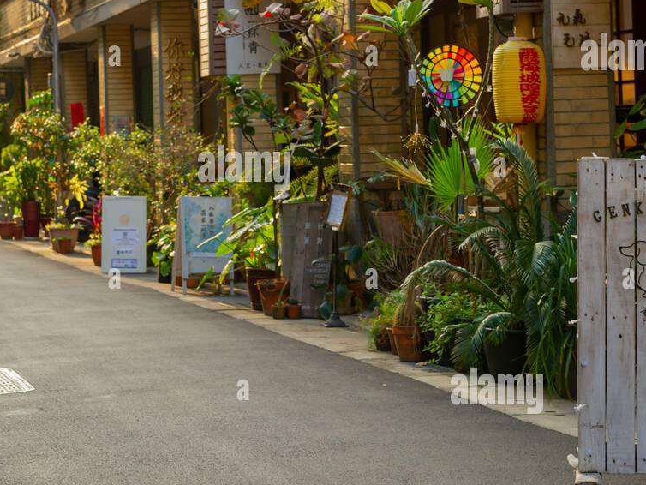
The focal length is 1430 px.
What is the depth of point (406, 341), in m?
11.52
